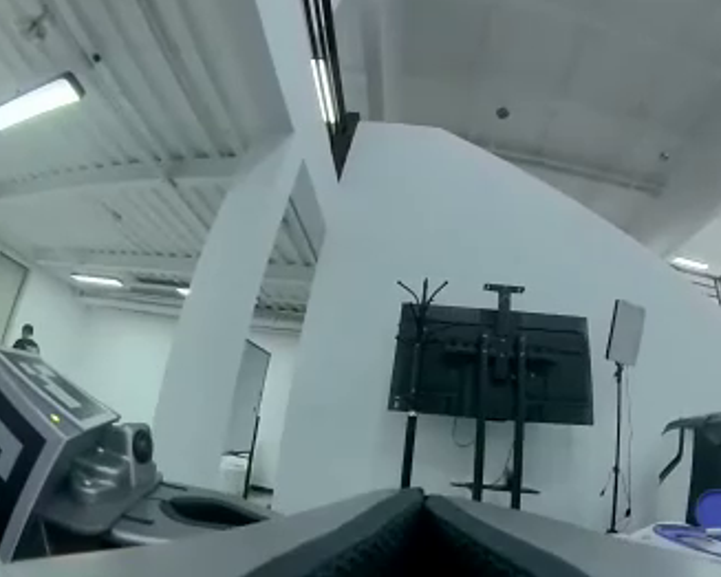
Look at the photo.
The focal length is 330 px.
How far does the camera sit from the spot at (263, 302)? 4.62m
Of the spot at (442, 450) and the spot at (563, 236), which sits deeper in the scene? The spot at (563, 236)
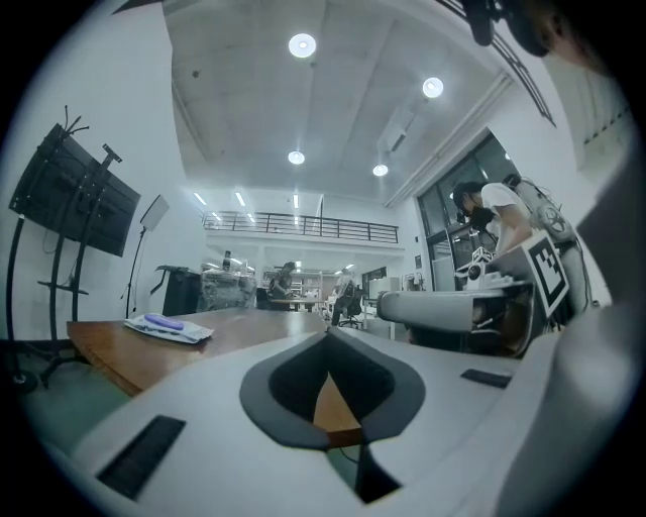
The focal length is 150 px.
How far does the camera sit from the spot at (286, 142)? 4.26m
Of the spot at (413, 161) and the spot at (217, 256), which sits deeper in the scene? The spot at (217, 256)
